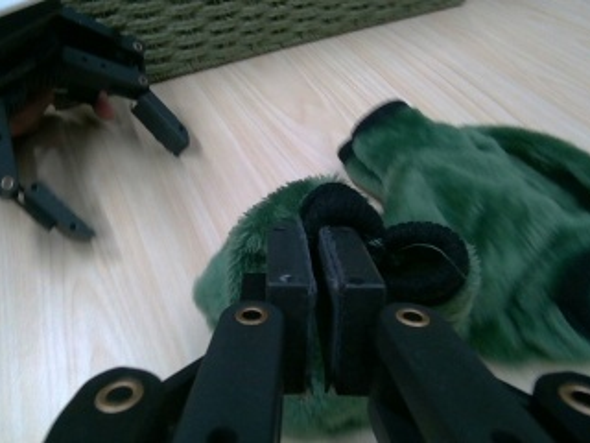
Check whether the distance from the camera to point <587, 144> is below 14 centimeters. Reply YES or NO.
NO.
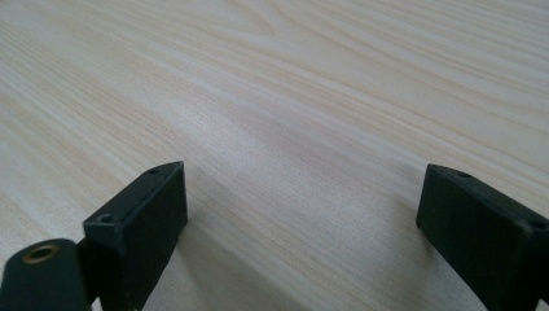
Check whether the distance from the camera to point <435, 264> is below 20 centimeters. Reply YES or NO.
YES.
